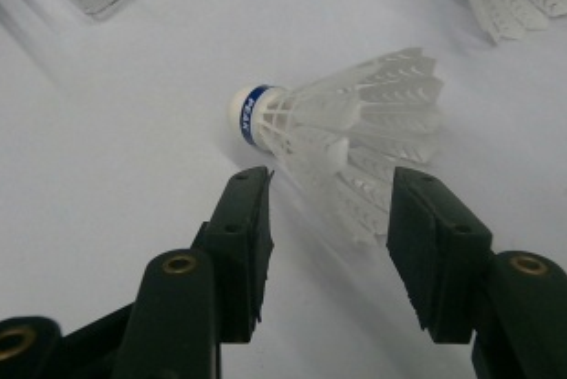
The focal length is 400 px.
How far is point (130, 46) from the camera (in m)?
0.216
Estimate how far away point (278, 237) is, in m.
0.154
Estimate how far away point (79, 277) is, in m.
0.162
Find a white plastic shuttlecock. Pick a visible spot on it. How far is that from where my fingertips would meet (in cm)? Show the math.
Where the fingertips would meet: pixel (330, 220), depth ≈ 11.2 cm
White plastic shuttlecock: pixel (344, 129), depth ≈ 11.8 cm
Forward = object depth − fingertip depth = 11.8 − 11.2 = 0.6 cm
Right of the fingertips ≈ 0.5 cm
Down from the fingertips ≈ -2.7 cm
Straight-line distance = √(forward² + right² + down²) = √(0.6² + 0.5² + (-2.7)²) = 2.8 cm
